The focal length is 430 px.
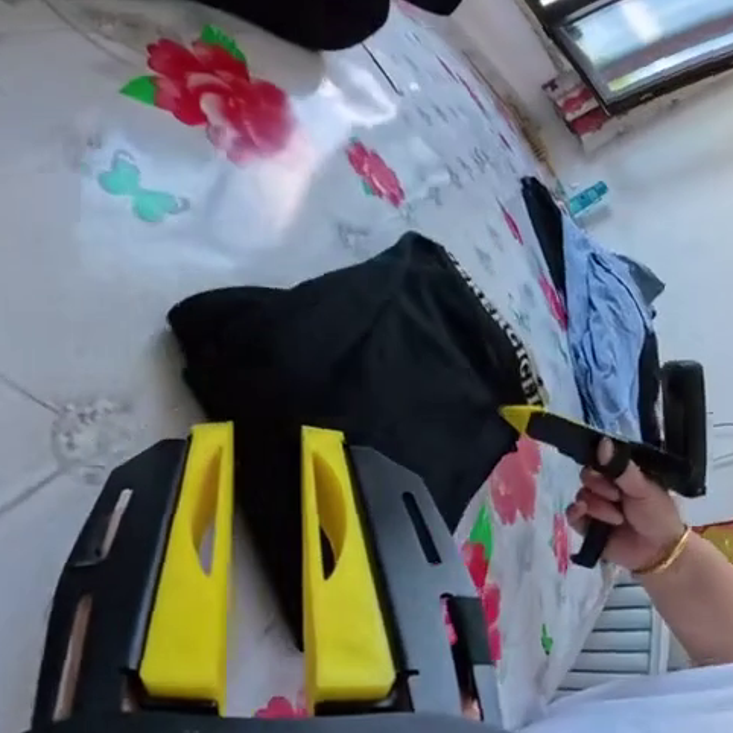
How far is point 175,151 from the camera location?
0.265 m

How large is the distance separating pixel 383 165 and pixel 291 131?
6.47 inches

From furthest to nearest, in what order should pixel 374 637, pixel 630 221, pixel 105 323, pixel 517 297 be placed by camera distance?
pixel 630 221 → pixel 517 297 → pixel 105 323 → pixel 374 637

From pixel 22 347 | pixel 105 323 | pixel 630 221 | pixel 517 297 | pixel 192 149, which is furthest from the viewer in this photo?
pixel 630 221

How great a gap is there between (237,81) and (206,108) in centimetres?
8.8

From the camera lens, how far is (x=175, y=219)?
239mm

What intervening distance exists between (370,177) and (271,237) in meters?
0.231

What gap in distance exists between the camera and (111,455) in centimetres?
15.6

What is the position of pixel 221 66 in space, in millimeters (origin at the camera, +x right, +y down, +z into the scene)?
(-126, -303, 357)

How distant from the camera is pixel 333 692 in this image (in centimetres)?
5.5

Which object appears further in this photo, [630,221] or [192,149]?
[630,221]

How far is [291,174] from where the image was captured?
35.7 centimetres

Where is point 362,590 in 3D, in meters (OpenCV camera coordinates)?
(0.001, 0.041, 0.073)

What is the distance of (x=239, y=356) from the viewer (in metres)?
0.200

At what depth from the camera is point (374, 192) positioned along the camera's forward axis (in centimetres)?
46.5

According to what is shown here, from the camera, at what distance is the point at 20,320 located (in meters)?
0.147

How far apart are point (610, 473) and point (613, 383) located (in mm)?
733

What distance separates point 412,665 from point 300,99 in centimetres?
53.4

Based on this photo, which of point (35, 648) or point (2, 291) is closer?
point (35, 648)

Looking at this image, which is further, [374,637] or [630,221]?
[630,221]

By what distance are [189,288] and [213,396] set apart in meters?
0.069

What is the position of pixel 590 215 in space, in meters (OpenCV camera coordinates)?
(1.271, -0.860, 2.225)

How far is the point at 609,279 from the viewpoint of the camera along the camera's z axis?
113.4 cm
